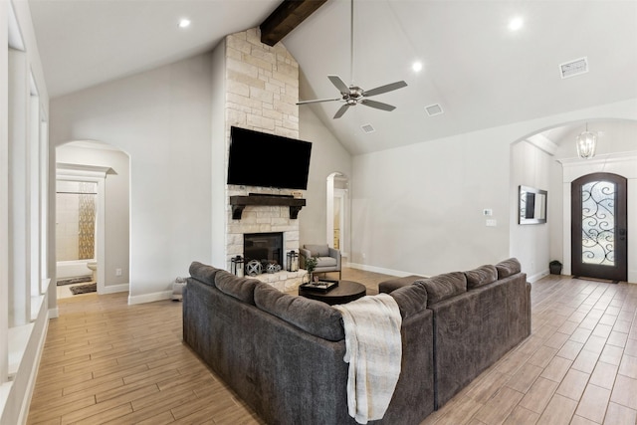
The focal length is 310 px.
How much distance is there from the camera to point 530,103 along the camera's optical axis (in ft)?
15.9

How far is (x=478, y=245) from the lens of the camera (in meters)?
5.69

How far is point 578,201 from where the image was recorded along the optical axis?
6.87 m

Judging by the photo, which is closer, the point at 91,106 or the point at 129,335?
the point at 129,335

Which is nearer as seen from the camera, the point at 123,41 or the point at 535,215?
the point at 123,41

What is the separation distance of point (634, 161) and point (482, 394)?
21.6 ft

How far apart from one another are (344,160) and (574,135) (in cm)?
511

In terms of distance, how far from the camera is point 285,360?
6.12 ft

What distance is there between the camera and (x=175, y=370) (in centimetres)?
278

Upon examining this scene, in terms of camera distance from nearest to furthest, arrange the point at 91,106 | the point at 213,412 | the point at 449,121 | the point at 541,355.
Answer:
the point at 213,412
the point at 541,355
the point at 91,106
the point at 449,121

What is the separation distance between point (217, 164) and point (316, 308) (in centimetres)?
412

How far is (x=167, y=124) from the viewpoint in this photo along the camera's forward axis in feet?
16.6

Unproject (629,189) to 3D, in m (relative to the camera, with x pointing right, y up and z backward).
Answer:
(6.15, 0.45, -6.18)

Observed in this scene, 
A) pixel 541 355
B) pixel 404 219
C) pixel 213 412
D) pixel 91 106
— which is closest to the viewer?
pixel 213 412

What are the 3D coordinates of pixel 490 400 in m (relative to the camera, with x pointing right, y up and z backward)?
(1.28, -1.40, -2.33)

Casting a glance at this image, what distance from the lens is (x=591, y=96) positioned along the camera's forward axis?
4.37m

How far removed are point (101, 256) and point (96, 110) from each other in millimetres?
2438

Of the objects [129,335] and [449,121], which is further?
[449,121]

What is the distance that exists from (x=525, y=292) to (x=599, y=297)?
3040 mm

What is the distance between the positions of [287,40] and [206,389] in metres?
5.62

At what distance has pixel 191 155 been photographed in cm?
529

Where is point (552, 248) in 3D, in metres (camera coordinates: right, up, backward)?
(5.43, -0.83, -7.23)

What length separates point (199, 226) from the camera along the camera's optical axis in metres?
5.36
